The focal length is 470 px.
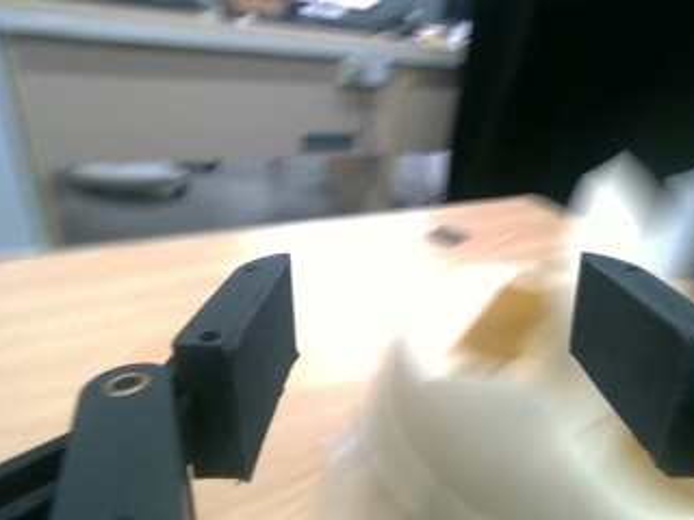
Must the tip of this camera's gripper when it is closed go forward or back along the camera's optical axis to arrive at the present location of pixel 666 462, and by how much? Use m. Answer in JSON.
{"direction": "back", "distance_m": 0.044}

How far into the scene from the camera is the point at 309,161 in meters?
2.588

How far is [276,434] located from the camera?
325mm

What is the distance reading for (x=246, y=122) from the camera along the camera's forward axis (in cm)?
155.4

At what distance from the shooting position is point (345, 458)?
7.38 inches

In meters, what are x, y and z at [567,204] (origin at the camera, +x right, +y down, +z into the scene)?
(0.763, -0.192, 1.568)

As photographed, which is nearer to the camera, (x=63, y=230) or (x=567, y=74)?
(x=567, y=74)

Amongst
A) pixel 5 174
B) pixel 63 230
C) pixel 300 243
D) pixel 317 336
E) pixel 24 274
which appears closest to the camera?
pixel 317 336

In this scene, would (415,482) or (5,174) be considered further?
(5,174)

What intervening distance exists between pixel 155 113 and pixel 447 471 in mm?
1506

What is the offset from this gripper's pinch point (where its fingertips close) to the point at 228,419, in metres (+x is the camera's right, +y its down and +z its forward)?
(-0.037, 0.017, -0.038)

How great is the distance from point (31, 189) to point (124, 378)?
1.558 metres

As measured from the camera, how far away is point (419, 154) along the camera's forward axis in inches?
81.01

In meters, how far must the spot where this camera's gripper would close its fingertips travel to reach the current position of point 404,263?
0.437

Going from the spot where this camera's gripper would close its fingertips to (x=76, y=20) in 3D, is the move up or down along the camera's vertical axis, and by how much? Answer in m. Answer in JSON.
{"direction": "up", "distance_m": 0.610}

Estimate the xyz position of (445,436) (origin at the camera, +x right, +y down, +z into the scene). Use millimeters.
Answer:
(30, 53, 140)

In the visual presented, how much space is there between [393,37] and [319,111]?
400 mm

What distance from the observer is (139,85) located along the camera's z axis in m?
1.380

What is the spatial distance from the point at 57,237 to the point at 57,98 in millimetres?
438

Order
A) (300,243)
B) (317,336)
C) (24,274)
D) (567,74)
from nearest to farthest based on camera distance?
(317,336) → (24,274) → (300,243) → (567,74)

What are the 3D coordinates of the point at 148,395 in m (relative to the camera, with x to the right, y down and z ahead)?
(-0.026, 0.018, 0.065)

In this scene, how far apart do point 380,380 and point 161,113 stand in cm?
146.2

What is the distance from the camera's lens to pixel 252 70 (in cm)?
148.1

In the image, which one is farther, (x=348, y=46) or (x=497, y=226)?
(x=348, y=46)

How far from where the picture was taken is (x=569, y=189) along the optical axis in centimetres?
154.9

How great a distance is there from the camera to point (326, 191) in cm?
225.7

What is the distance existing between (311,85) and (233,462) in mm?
1624
